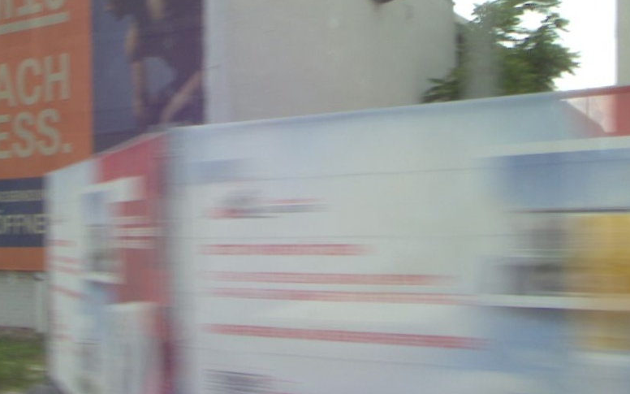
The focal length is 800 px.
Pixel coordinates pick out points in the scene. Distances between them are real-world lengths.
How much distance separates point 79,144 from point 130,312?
9633 mm

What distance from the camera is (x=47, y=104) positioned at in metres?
13.9

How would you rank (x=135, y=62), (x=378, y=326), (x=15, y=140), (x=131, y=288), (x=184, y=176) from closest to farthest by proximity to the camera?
(x=378, y=326) → (x=184, y=176) → (x=131, y=288) → (x=135, y=62) → (x=15, y=140)

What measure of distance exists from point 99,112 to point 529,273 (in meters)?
11.3

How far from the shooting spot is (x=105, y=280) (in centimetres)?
513

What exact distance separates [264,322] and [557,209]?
143 centimetres

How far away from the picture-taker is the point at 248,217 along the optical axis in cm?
380

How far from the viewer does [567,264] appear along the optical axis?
3.11 metres

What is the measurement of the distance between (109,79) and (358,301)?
1078 cm

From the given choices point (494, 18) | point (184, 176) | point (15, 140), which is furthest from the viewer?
point (15, 140)

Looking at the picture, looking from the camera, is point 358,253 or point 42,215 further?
point 42,215

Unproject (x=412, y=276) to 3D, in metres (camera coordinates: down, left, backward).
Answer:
(0.33, -0.41, -3.41)

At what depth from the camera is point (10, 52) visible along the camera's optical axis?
14.4m

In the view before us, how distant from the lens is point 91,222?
5547 mm

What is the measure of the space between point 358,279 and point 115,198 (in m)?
2.04

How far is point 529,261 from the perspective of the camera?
3198 mm

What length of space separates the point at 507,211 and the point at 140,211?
208 cm

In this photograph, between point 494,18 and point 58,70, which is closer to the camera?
point 494,18

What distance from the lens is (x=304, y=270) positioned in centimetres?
364

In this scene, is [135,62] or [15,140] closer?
[135,62]

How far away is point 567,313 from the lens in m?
3.10

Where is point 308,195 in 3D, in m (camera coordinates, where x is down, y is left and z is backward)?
(-0.01, 0.03, -3.60)

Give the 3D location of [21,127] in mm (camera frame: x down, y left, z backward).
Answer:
(-1212, 5349, -14218)
